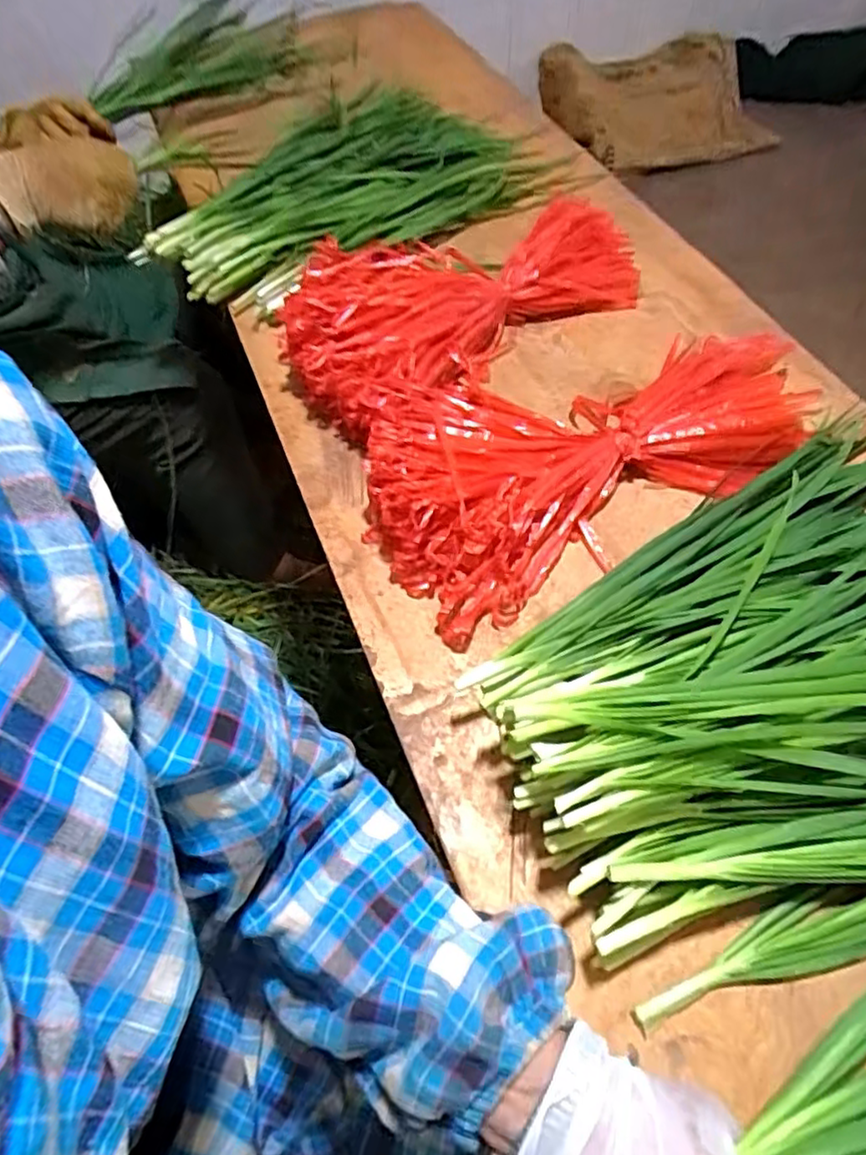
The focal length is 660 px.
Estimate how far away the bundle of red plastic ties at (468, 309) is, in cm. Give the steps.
Edges: (289, 381), (607, 215)
Actual size ≈ 32.2 cm
Apparent size = √((607 − 289)² + (381 − 215)²) = 359 px
Distance = focal length × actual size ÷ apparent size = 660 × 32.2 ÷ 359 = 59.2 cm
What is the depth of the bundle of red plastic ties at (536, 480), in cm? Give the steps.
Edges: (390, 575), (785, 343)
Actual size ≈ 35.7 cm
Apparent size = √((785 − 390)² + (575 − 343)²) = 458 px
Distance = focal length × actual size ÷ apparent size = 660 × 35.7 ÷ 458 = 51.4 cm
